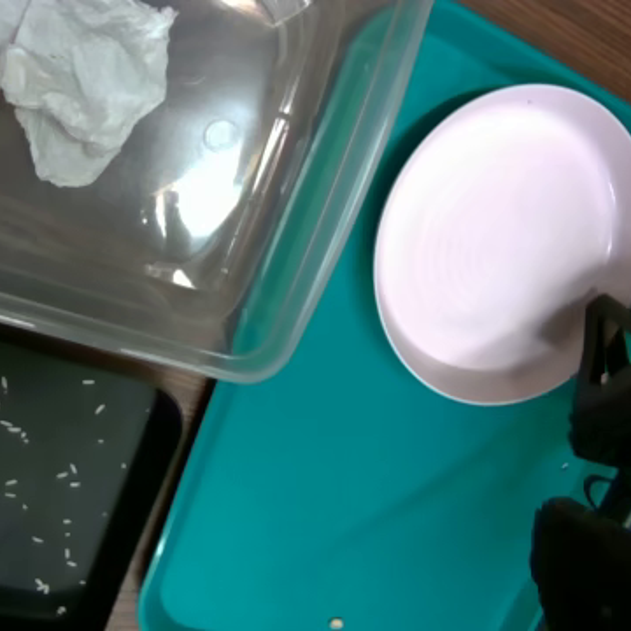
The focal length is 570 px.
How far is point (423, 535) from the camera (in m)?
0.39
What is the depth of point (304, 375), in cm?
33.8
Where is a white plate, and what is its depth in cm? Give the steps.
Location: (516, 228)
Edge pixels: (408, 367), (613, 118)
Span in the image = √((613 - 408)² + (367 - 118)²) = 323 px
Physical span ≈ 18.8 cm
Depth = focal length · physical span / span in the image = 570 · 18.8 / 323 = 33.2 cm
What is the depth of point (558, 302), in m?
0.37
